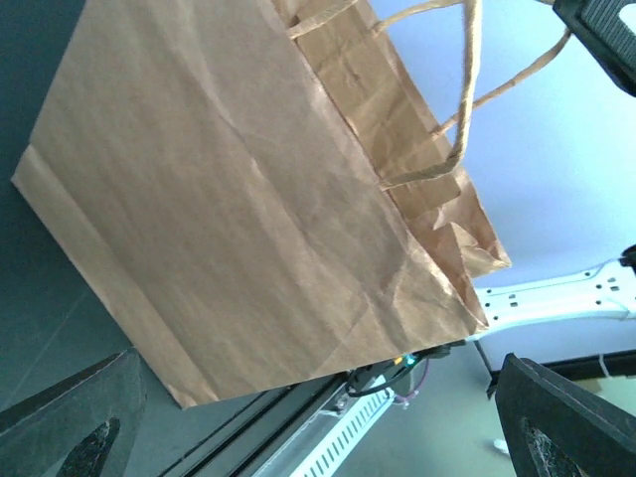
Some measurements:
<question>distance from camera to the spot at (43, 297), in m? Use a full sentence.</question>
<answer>The distance between the lens and the spot at (43, 297) is 0.321 m.</answer>
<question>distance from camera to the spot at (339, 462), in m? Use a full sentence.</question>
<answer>The distance between the lens and the spot at (339, 462) is 0.468 m.</answer>
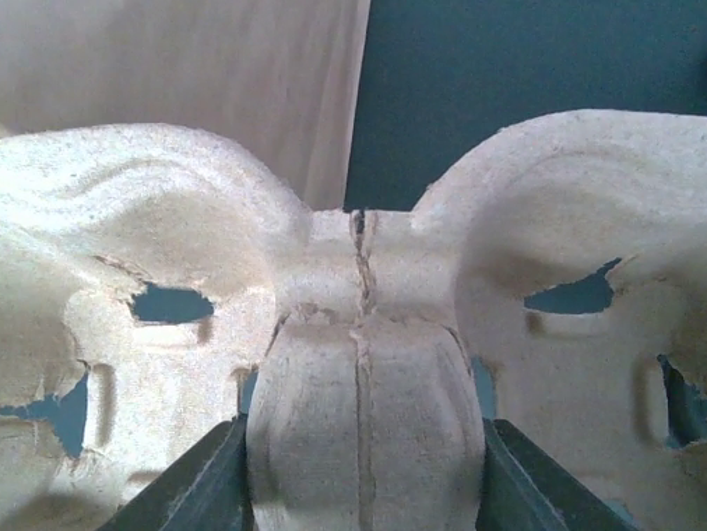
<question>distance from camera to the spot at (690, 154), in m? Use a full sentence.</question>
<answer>The distance between the lens and the spot at (690, 154) is 0.081 m.</answer>
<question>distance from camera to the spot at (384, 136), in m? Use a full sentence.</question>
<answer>The distance between the lens and the spot at (384, 136) is 0.357 m.</answer>
